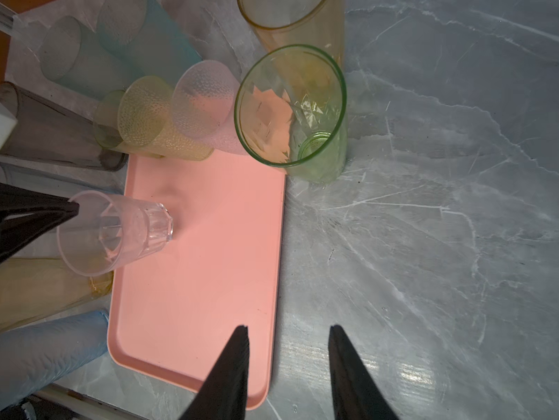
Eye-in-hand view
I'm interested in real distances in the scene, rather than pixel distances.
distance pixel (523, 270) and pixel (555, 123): 5.5 inches or so.
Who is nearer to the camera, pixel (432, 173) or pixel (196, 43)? Pixel (432, 173) sits closer.
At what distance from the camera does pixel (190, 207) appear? Approximately 14.0 inches.
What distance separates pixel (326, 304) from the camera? Looks like 11.0 inches.
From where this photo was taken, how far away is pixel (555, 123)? Maybe 8.4 inches.
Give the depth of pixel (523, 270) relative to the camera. Around 8.5 inches.
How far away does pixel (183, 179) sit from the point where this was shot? Depth: 14.4 inches.
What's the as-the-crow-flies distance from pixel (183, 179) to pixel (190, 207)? It comes to 1.7 inches.
